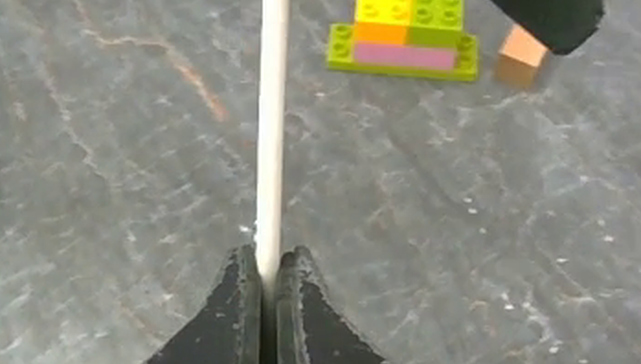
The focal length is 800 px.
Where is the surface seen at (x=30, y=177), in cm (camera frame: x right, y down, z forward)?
(-17.5, -0.3, 46.9)

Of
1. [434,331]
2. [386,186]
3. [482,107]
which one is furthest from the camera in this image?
[482,107]

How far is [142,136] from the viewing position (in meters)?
0.49

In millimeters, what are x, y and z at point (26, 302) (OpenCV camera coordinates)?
(-161, 66, 427)

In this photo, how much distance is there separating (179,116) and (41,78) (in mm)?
98

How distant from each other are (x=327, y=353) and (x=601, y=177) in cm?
42.1

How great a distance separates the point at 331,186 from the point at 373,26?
100mm

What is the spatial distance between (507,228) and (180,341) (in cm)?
38.3

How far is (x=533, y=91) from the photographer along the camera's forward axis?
1.681ft

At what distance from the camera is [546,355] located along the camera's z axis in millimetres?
421

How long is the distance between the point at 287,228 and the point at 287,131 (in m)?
0.08

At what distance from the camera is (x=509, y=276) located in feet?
1.46

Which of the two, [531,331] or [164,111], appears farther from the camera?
[164,111]

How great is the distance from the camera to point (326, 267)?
44.4 cm

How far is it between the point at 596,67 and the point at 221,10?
9.92 inches

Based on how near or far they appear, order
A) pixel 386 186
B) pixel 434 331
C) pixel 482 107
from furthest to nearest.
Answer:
pixel 482 107 > pixel 386 186 > pixel 434 331

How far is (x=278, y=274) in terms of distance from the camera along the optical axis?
0.415 ft

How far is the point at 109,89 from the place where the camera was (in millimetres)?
505

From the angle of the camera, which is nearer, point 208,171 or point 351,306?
point 351,306

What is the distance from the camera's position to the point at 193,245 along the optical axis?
44.8cm

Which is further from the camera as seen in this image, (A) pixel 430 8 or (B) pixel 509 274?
(A) pixel 430 8

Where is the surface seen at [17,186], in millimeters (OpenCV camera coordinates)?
(-181, 3, 465)

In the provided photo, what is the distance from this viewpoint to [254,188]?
0.47 meters
